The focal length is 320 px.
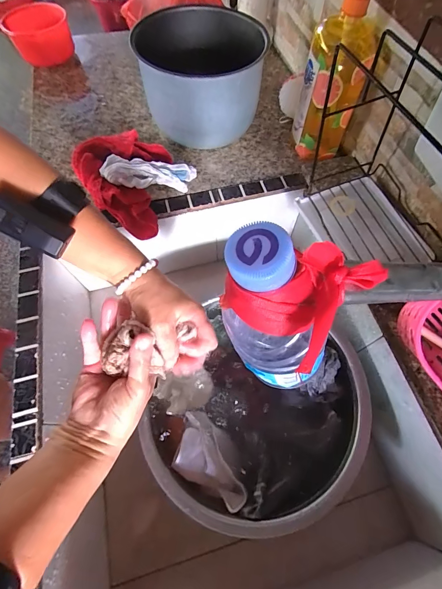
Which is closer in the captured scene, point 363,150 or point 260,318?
point 260,318

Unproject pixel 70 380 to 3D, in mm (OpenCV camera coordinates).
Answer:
(-239, 133, 526)

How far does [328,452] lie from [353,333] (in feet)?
0.634

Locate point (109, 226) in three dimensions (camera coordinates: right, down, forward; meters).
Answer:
(-0.122, -0.076, 0.347)

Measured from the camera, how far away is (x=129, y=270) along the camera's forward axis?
353mm

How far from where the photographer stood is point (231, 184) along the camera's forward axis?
0.582m

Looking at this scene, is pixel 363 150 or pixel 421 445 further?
pixel 363 150

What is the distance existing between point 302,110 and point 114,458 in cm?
58.2

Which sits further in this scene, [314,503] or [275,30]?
[275,30]

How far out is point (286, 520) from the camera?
431mm

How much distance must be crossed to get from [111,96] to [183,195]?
1.085ft

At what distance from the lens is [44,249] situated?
0.286 m

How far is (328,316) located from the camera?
0.505 feet

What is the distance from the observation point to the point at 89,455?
30.6 centimetres

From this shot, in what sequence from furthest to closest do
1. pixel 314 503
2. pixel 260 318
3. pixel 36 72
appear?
1. pixel 36 72
2. pixel 314 503
3. pixel 260 318

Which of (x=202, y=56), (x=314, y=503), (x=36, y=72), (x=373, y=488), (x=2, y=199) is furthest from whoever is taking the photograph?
(x=36, y=72)

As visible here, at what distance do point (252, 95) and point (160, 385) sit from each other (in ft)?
1.676

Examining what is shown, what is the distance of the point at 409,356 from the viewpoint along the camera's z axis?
0.427 meters

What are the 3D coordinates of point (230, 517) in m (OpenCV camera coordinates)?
(0.013, 0.284, 0.435)

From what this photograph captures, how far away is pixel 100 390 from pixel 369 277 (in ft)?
0.939

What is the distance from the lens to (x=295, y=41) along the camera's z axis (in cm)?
67.4

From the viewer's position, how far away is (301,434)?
50.5 centimetres

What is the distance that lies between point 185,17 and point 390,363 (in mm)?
711
